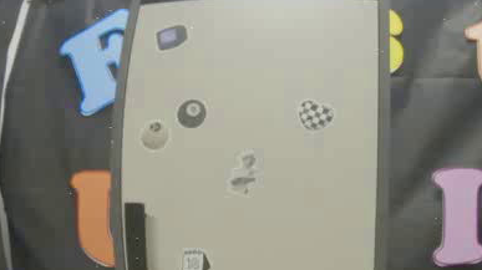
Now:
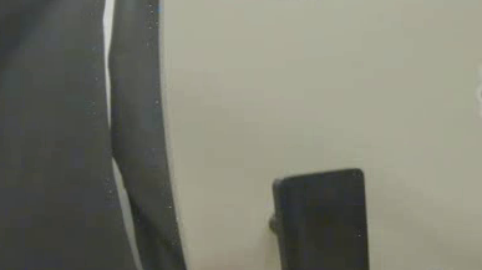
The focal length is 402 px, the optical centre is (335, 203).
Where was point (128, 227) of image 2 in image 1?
[7, 238]
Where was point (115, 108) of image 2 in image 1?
[5, 137]
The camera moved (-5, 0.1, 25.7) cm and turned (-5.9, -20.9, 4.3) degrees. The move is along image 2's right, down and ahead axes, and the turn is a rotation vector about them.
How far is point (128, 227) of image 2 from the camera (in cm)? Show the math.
Same point in image 1: (7, 238)
Lens distortion: too large to triangulate
Depth: about 107.7 cm
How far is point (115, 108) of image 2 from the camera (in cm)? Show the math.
Same point in image 1: (5, 137)
Lens distortion: too large to triangulate
Depth: about 102.7 cm
